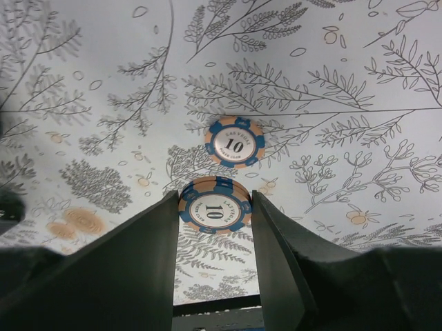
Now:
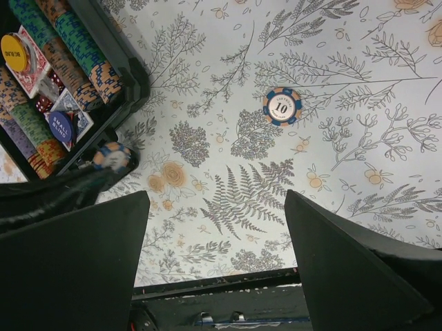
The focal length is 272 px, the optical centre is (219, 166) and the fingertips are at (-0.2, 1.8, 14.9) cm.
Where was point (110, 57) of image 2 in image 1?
out of view
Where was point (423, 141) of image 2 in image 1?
[424, 182]
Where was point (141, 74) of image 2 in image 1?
out of view
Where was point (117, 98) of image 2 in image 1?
out of view
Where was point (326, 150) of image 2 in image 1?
[299, 193]
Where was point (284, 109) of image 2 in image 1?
[239, 147]
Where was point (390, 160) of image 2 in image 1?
[380, 201]
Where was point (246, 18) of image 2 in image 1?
[157, 0]
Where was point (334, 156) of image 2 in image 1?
[309, 199]
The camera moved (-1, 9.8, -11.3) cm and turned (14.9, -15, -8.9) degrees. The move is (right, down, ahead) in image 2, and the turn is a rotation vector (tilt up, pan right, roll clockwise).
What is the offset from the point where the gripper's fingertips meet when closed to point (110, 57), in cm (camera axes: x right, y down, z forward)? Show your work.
Same point in image 1: out of view, so can't triangulate
Depth by eye ≈ 29.6 cm
Right of the camera ≈ -12.1 cm
Down from the camera ≈ -12.0 cm
From the fingertips = (right, down, depth) - fingertips = (-12.1, -12.0, 29.6) - (-0.2, 1.8, 14.9) = (-11.9, -13.8, 14.7) cm
Is that point where the fingertips would close? no
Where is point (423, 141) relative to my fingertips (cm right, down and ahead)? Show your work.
Same point in image 1: (424, 182)
Lens distortion: small
Without the rotation = (424, 182) rotated by (-14.9, 15, 8.9) degrees = (579, 326)
Shift in y = 326 - 141 = 185 px
Pixels from centre = 326 - 166 = 160 px
Depth = (focal length * move down - pixels from centre * move ahead) / shift = (272 * 9.8 - 160 * (-11.3)) / 185 = (2665.6 - (-1808)) / 185 = 4473.6 / 185 = 24.2 cm
Right of the camera ≈ 18.4 cm
Down from the camera ≈ -2.2 cm
From the fingertips = (right, down, depth) - fingertips = (18.4, -2.2, 24.2) - (-0.2, 1.8, 14.9) = (18.6, -4.0, 9.3) cm
Is that point where the fingertips would close? no
